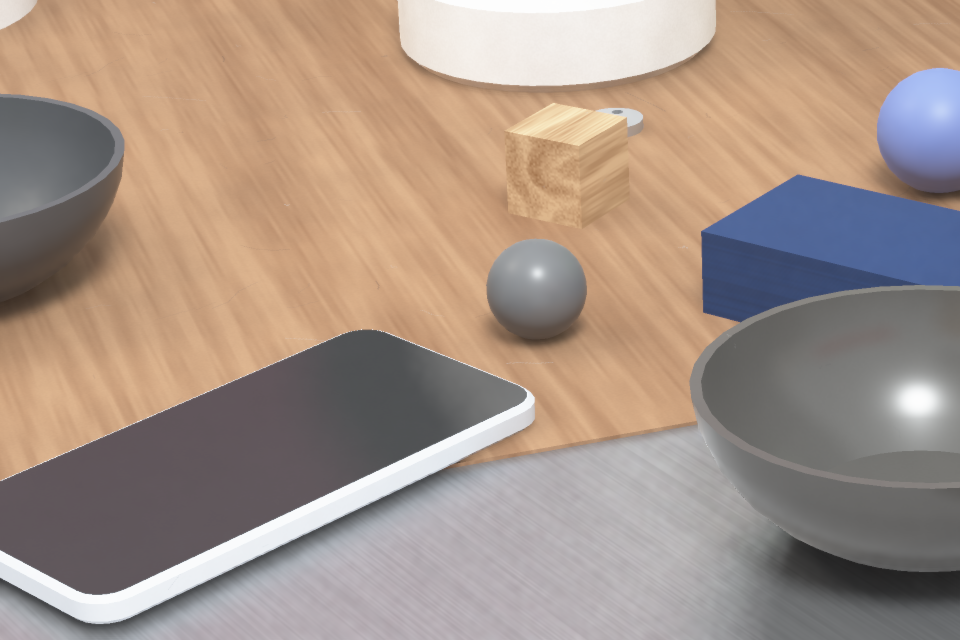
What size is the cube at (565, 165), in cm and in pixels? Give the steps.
True size ≈ 4.0 cm
Opposite edges: (506, 167), (628, 164)
Apparent size = sqrt((628 - 506)^2 + (167 - 164)^2) = 122 px
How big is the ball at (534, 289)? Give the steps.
True size ≈ 2.9 cm
Opposite edges: (486, 289), (586, 289)
Apparent size = 586 - 486 = 100 px
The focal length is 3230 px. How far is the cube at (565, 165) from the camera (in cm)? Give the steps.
Depth = focal length * true size / apparent size = 3230 * 4.0 / 122 = 105.9 cm
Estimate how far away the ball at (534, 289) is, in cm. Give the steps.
Depth = focal length * true size / apparent size = 3230 * 2.9 / 100 = 93.7 cm
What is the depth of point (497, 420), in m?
0.89
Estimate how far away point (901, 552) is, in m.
0.79
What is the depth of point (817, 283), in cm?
93.1
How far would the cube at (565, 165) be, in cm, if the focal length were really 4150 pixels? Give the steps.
Depth = focal length * true size / apparent size = 4150 * 4.0 / 122 = 136.1 cm
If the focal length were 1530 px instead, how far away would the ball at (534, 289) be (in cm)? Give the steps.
Depth = focal length * true size / apparent size = 1530 * 2.9 / 100 = 44.4 cm
